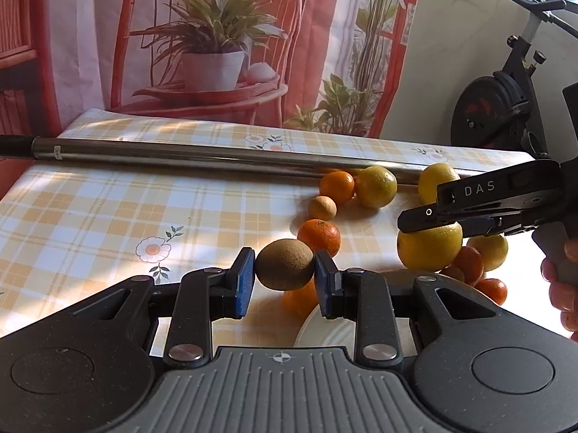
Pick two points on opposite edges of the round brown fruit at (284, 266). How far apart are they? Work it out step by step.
Actual size ≈ 2.3 cm
Opposite edges: (284, 238), (284, 290)
Size in pixels = 290 - 238 = 52 px
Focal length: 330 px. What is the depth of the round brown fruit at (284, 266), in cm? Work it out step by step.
Depth = focal length × actual size / size in pixels = 330 × 2.3 / 52 = 14.6 cm
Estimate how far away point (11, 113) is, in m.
0.402
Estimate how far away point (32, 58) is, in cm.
38.9
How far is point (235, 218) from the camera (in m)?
0.317
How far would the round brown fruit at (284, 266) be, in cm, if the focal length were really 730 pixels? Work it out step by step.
Depth = focal length × actual size / size in pixels = 730 × 2.3 / 52 = 32.3 cm
